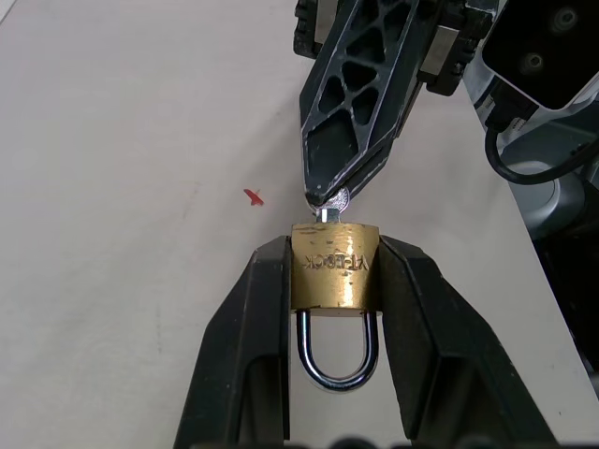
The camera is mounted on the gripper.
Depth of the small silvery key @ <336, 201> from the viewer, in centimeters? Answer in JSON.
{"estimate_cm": 10.1}
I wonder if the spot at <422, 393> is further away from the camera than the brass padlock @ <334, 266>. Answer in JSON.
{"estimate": false}
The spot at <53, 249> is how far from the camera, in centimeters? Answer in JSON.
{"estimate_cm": 19.5}
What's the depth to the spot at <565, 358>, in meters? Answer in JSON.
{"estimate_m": 0.191}
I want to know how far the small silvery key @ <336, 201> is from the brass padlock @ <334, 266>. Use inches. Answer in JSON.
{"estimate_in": 0.8}
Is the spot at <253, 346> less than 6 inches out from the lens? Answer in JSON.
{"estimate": true}
